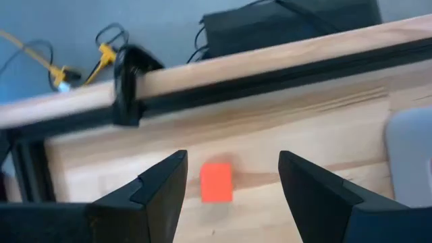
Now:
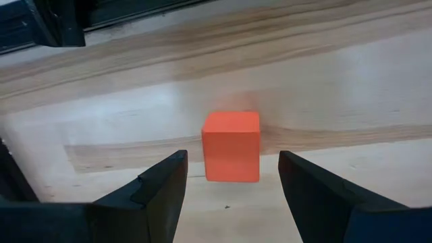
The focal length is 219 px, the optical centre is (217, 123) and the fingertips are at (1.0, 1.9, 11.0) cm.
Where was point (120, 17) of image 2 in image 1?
[156, 114]
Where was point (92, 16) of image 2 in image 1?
[143, 113]
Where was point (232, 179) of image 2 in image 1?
[217, 199]
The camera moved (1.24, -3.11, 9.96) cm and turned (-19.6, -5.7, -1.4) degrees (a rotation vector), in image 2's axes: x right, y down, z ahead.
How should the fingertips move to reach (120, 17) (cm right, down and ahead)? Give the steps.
In image 1: (156, 114)
Lens distortion: small
Corrected for the turn = (156, 114) rotated by (19.6, 5.7, 1.4) degrees = (177, 34)
Parallax in x = 177 − 120 = 57 px
Pixels from centre = 177 − 217 = -40 px
Depth = (focal length × move right − pixels from centre × move ahead) ÷ parallax = (219 × 1.24 − (-40) × 9.96) ÷ 57 = (271.56 − (-398.4)) ÷ 57 = 669.96 ÷ 57 = 11.8 cm
Right of the camera = (x − centre x) × depth ÷ focal length = (120 − 217) × 11.8 ÷ 219 = -5.2 cm
Down from the camera = (y − centre y) × depth ÷ focal length = (17 − 123) × 11.8 ÷ 219 = -5.7 cm
From the fingertips = (right, down, depth) − fingertips = (-5.2, -5.7, 11.8) − (1.0, 1.9, 11.0) = (-6.2, -7.6, 0.8) cm
If I closed now, would that point be between the fingertips? no
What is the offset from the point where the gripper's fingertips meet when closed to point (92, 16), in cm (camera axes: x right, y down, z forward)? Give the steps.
In image 1: (143, 113)
Lens distortion: small
Corrected for the turn = (143, 113) rotated by (19.6, 5.7, 1.4) degrees = (163, 33)
Parallax in x = 163 − 92 = 71 px
Pixels from centre = 163 − 217 = -54 px
Depth = (focal length × move right − pixels from centre × move ahead) ÷ parallax = (219 × 1.24 − (-54) × 9.96) ÷ 71 = (271.56 − (-537.84)) ÷ 71 = 809.4 ÷ 71 = 11.4 cm
Right of the camera = (x − centre x) × depth ÷ focal length = (92 − 217) × 11.4 ÷ 219 = -6.5 cm
Down from the camera = (y − centre y) × depth ÷ focal length = (16 − 123) × 11.4 ÷ 219 = -5.6 cm
From the fingertips = (right, down, depth) − fingertips = (-6.5, -5.6, 11.4) − (1.0, 1.9, 11.0) = (-7.5, -7.5, 0.4) cm
If I closed now, would that point be between the fingertips? no
